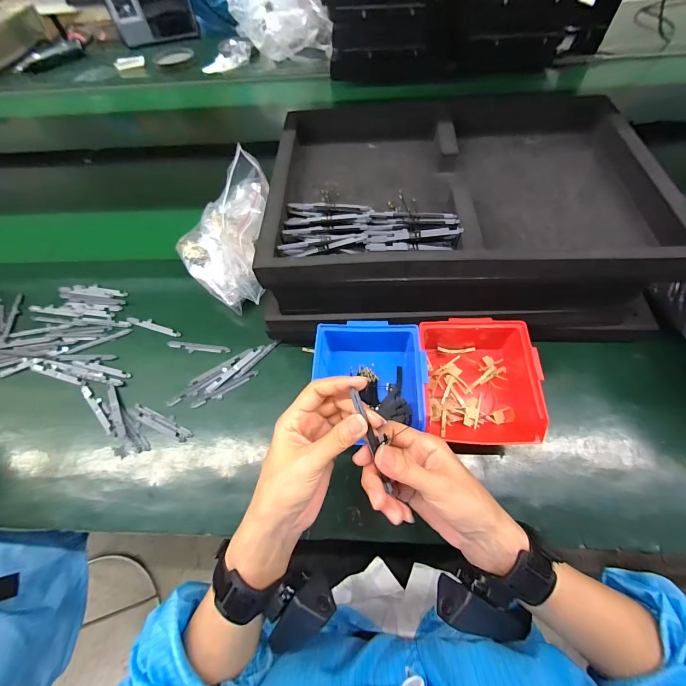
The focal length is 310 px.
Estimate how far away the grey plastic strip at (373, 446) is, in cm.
25.0
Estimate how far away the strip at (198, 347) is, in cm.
45.4
